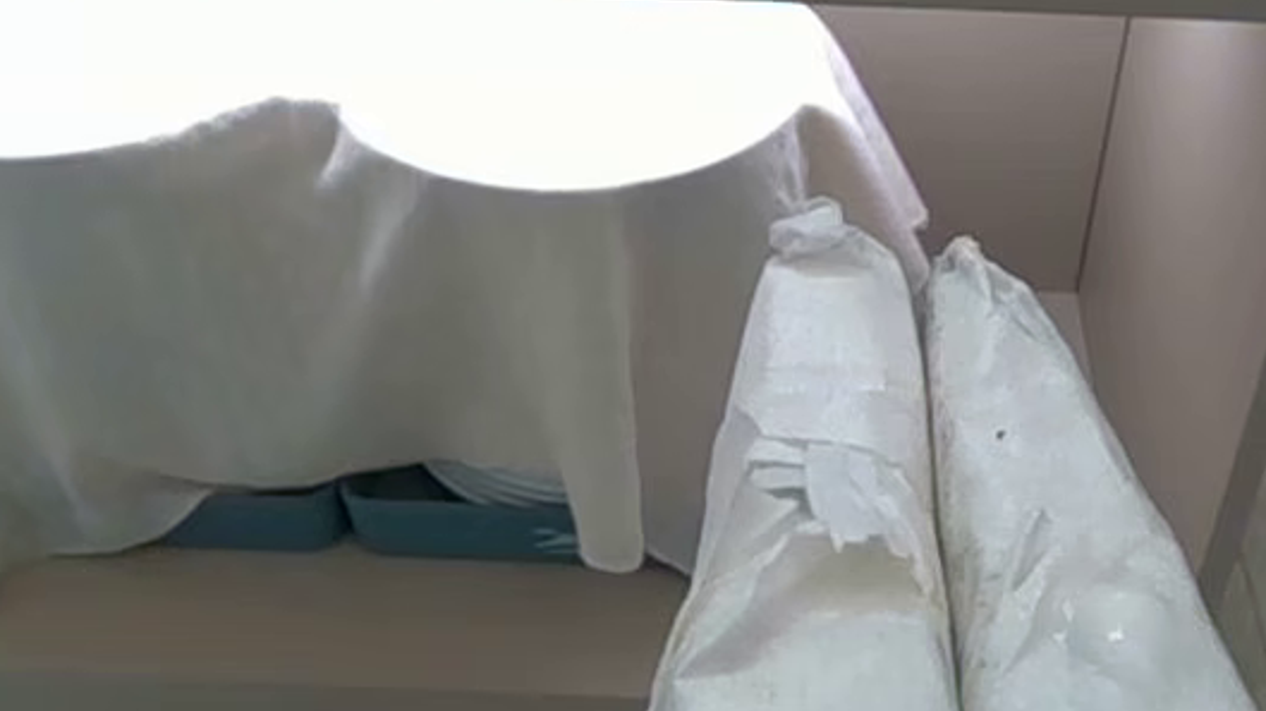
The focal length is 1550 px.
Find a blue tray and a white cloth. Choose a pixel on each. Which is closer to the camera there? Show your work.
Blue tray: at (288, 523), depth ≈ 86.4 cm
White cloth: at (247, 235), depth ≈ 75.5 cm
Compare the depths: 75.5 < 86.4
Closer: white cloth
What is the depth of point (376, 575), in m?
0.863
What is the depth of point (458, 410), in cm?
79.8
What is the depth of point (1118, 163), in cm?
95.0
